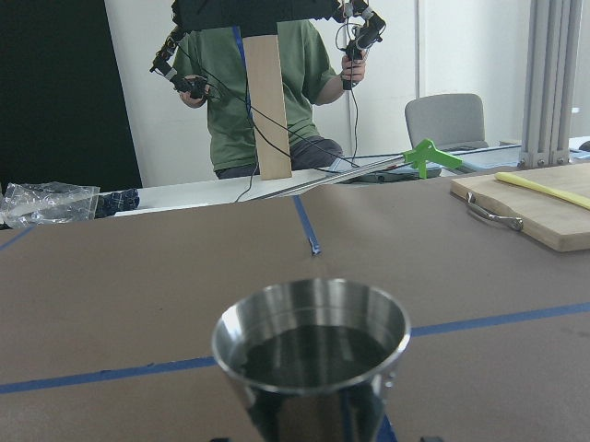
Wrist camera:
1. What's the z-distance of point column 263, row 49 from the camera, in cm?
116
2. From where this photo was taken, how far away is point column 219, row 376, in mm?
273
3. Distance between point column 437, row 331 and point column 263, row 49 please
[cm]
104
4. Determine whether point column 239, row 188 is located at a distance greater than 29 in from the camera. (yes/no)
Yes
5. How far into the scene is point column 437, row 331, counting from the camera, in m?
0.29
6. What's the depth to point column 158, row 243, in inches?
21
